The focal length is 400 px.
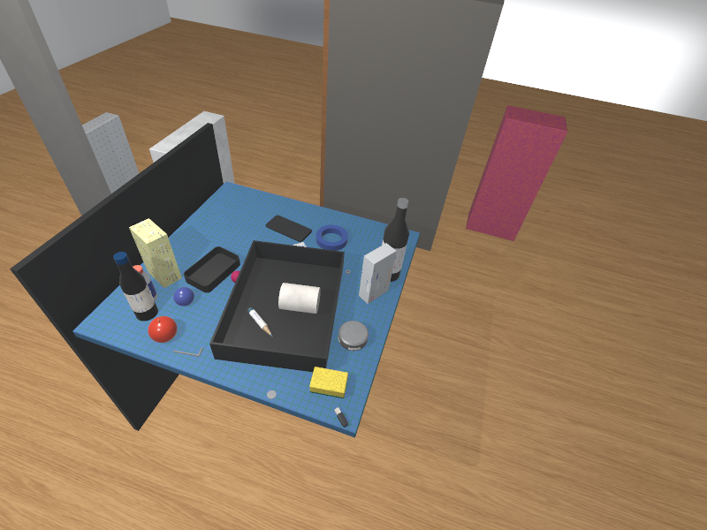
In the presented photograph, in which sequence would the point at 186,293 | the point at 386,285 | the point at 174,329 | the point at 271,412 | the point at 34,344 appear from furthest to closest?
the point at 34,344 > the point at 271,412 > the point at 386,285 > the point at 186,293 > the point at 174,329

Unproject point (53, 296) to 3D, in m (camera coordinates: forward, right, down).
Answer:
(1.030, -0.780, 0.082)

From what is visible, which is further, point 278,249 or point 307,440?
point 307,440

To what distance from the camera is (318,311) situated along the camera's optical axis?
119.9cm

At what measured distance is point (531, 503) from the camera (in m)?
1.495

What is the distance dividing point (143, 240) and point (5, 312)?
4.563 ft

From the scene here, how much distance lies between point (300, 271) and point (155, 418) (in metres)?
0.918

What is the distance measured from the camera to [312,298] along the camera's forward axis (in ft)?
3.699

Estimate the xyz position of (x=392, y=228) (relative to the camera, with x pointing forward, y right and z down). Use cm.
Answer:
(117.3, 11.6, -10.9)

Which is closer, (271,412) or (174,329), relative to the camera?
(174,329)

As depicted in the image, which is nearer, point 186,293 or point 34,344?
point 186,293

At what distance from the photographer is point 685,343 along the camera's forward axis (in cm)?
209.5

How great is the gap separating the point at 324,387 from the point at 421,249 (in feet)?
5.215

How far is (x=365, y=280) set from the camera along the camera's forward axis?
3.891 feet

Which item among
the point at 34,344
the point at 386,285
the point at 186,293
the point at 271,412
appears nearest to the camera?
the point at 186,293

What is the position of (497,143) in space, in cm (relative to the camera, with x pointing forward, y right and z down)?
(218.5, 79.6, -67.0)

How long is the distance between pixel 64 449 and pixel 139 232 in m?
1.007

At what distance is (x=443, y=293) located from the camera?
86.93 inches

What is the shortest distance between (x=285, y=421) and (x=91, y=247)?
98.6cm

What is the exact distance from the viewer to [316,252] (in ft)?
4.241

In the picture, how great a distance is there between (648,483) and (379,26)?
2177 mm

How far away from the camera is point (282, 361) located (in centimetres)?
103.7

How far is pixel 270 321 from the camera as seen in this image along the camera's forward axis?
1.159 metres
